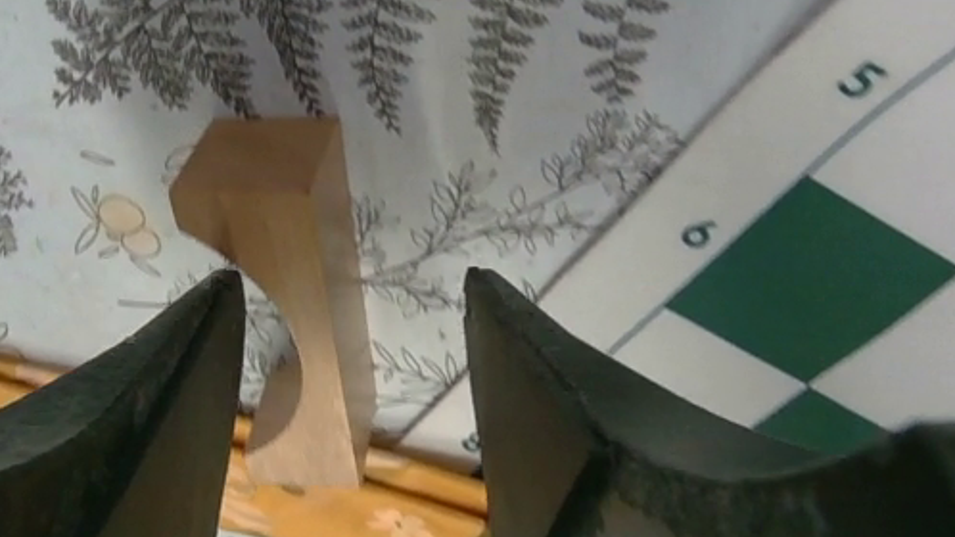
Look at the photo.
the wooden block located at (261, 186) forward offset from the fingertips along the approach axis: 6 millimetres
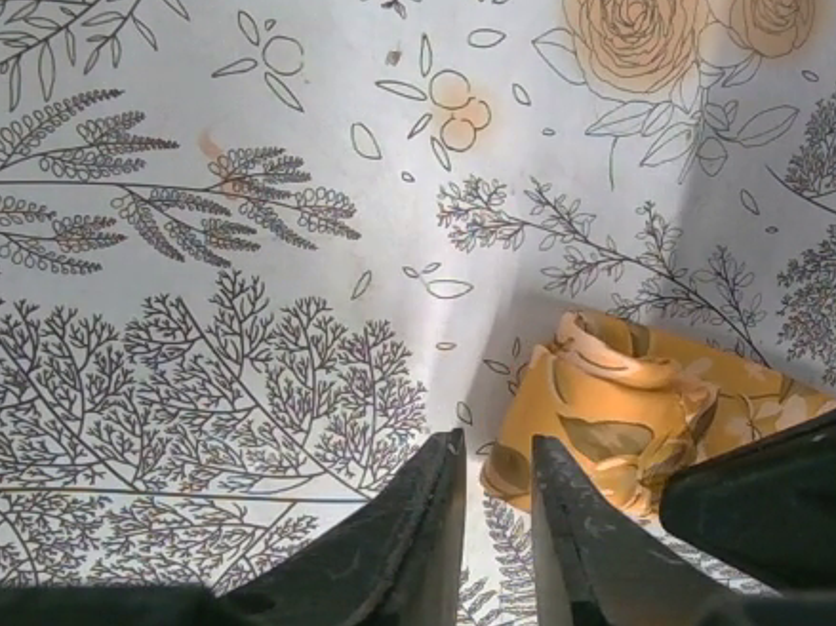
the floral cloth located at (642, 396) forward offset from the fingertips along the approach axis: 28 millimetres
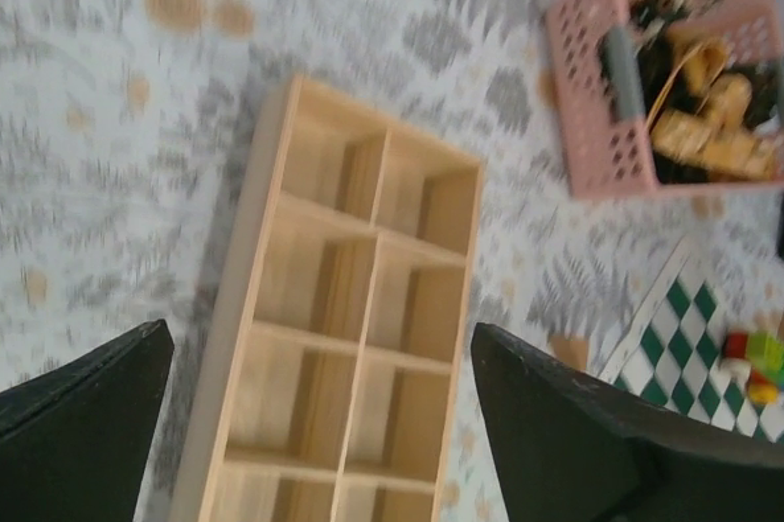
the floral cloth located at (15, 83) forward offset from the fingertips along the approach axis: 197 millimetres
